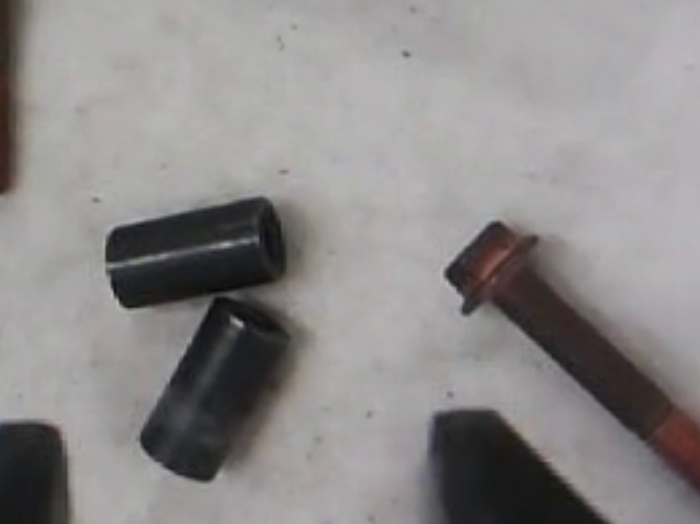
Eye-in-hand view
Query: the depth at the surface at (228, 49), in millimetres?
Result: The depth is 279 millimetres.
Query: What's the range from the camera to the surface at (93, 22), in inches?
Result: Depth: 11.2 inches.
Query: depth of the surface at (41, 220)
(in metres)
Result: About 0.289 metres from the camera.
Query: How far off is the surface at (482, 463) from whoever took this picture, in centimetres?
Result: 10.6 centimetres or so.
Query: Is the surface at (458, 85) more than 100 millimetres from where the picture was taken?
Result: yes
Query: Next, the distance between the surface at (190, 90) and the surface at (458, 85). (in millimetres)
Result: Around 57 millimetres, point to point.
